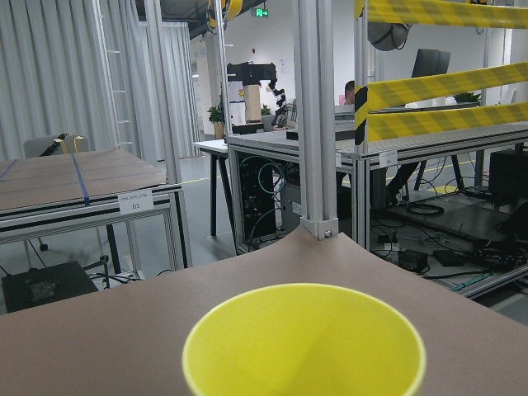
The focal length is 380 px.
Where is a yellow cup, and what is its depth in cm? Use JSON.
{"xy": [360, 351], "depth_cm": 20.2}
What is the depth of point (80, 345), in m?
0.311
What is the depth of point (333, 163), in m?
0.497
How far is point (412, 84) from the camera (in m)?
1.342
